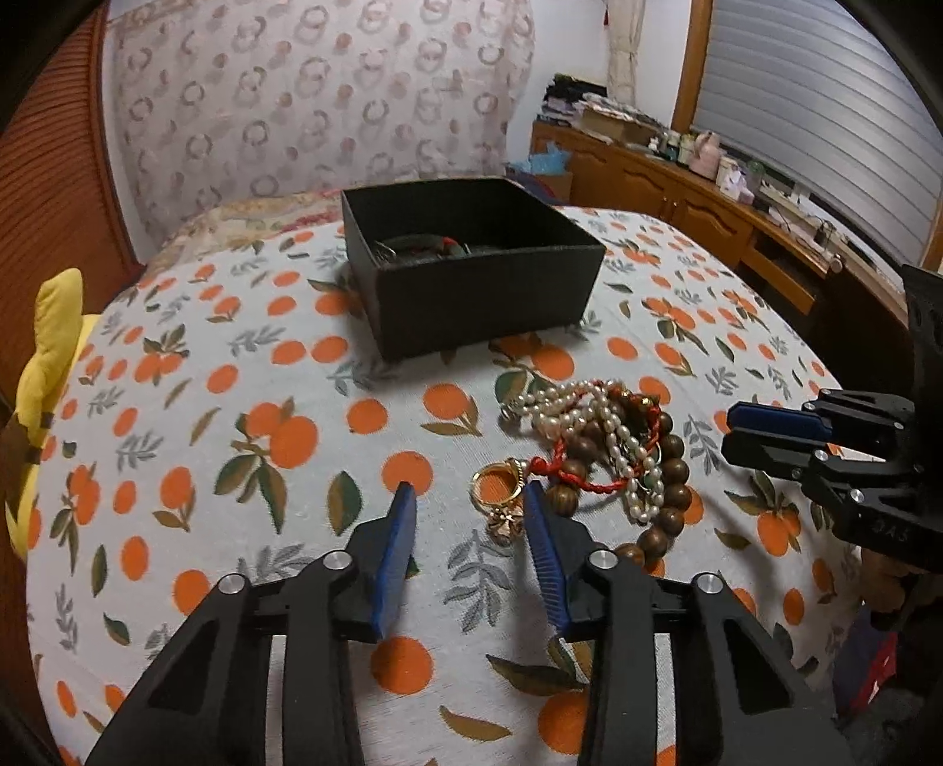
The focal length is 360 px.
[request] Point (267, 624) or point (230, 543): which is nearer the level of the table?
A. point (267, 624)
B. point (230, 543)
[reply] B.
